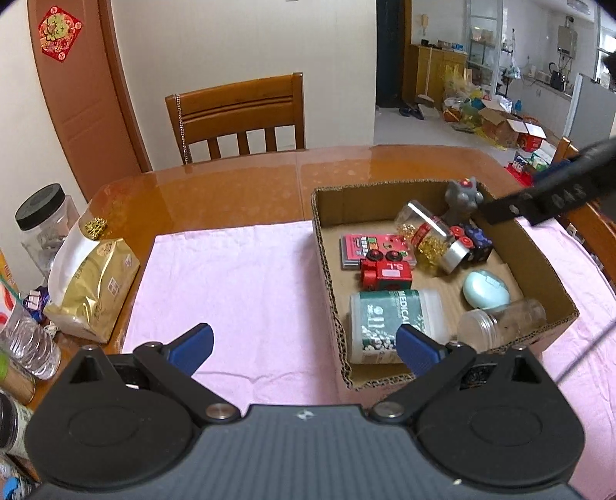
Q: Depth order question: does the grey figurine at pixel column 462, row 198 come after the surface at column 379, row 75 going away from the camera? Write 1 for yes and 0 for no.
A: 0
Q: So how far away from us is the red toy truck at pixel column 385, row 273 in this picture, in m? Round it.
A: I'd say 0.27 m.
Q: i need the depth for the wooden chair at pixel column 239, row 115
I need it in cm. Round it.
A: The depth is 71 cm.
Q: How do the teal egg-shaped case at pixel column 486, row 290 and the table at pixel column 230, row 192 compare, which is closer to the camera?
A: Going with the teal egg-shaped case.
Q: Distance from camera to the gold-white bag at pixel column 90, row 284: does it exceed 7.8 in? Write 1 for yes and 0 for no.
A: 1
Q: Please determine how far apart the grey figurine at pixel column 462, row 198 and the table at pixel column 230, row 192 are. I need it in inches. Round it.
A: My estimate is 15 in.
